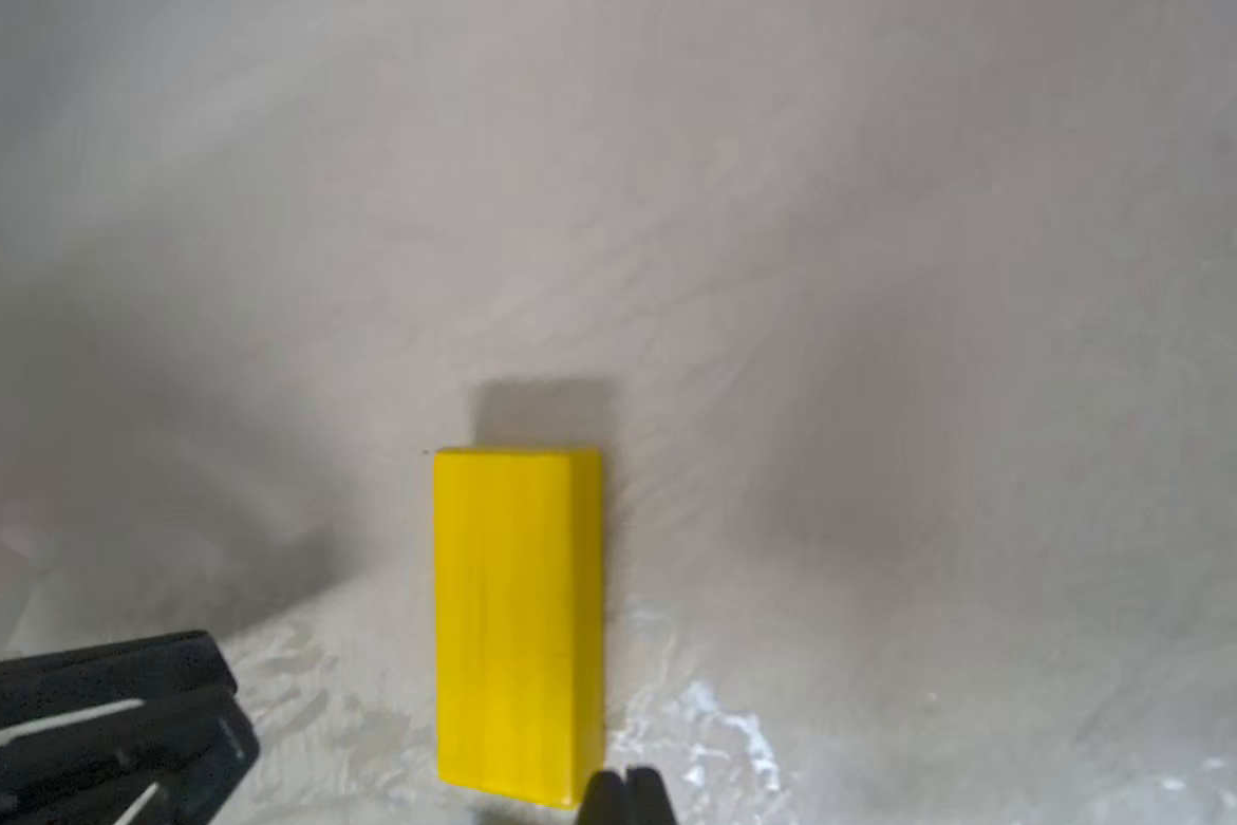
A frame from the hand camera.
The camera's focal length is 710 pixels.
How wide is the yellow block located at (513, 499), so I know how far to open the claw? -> 3.2 cm
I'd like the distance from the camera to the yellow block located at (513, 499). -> 13.2 cm
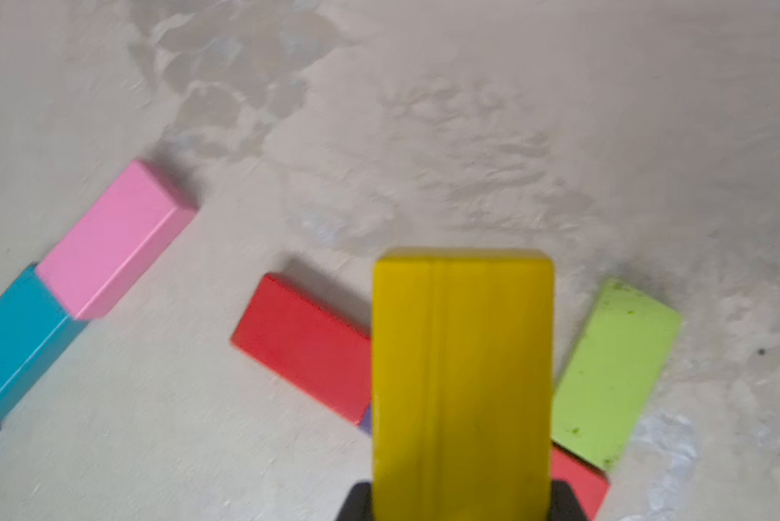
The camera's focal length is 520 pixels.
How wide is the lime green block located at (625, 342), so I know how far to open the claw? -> 3.2 cm
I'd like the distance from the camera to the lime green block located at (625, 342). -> 20.0 cm
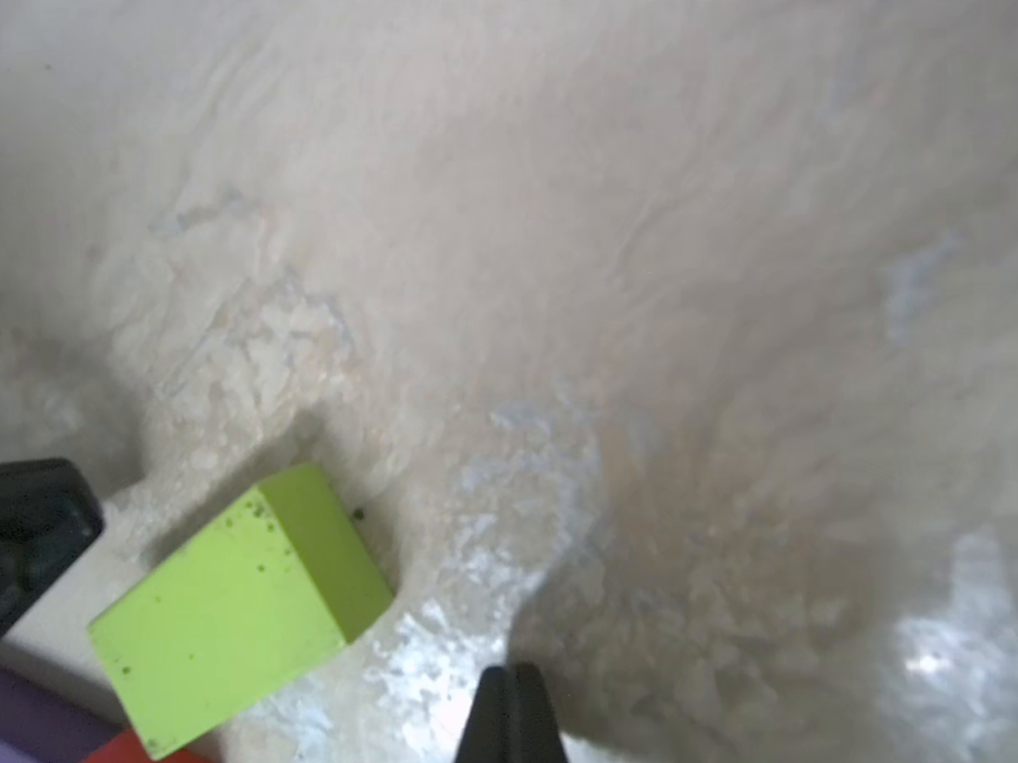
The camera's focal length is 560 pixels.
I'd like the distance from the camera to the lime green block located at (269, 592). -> 9.8 cm
